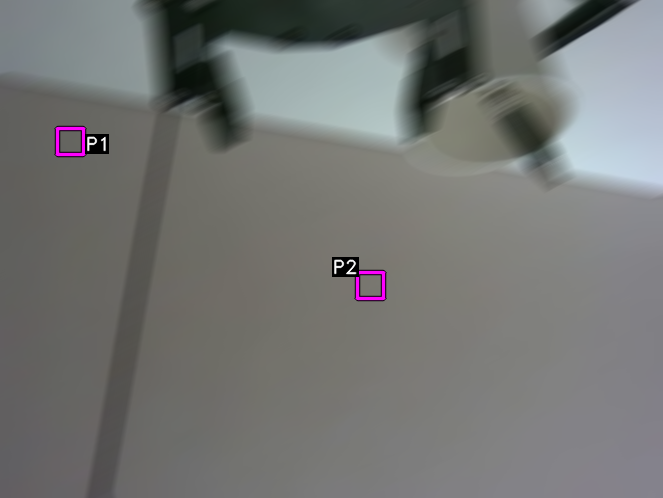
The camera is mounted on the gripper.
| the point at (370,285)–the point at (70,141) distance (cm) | 29.4 |
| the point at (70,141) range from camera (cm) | 35.1 |
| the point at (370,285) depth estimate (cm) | 38.3 |
